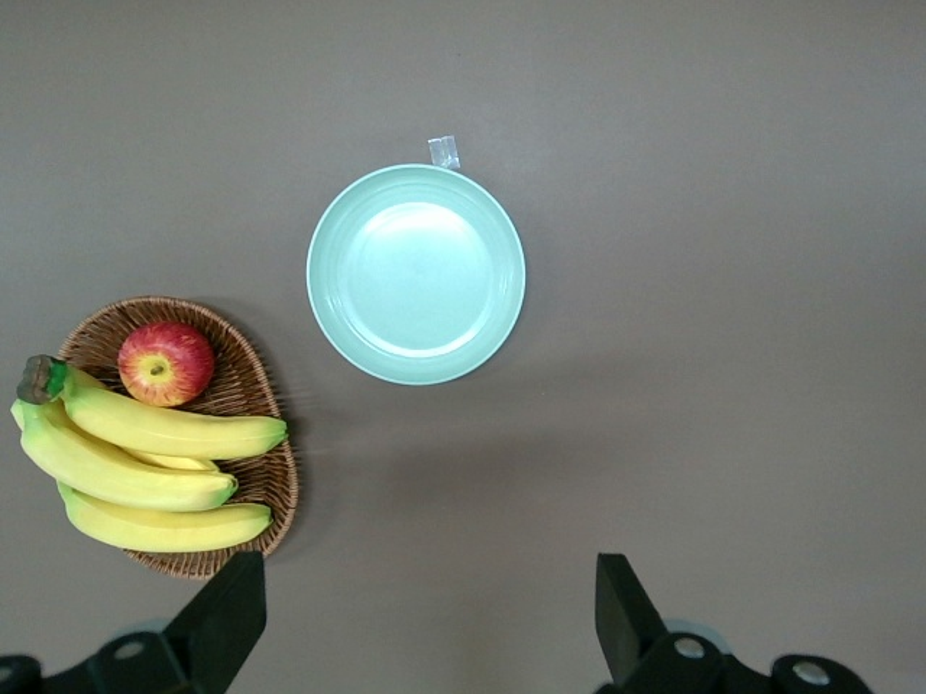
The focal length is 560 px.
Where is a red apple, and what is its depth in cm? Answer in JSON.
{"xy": [165, 357], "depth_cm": 47.5}
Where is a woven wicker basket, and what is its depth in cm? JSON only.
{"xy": [239, 389], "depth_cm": 53.7}
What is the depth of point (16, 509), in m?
0.57
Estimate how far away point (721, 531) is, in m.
0.57
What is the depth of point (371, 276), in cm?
52.1
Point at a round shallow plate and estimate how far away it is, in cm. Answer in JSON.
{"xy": [415, 256], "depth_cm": 51.8}
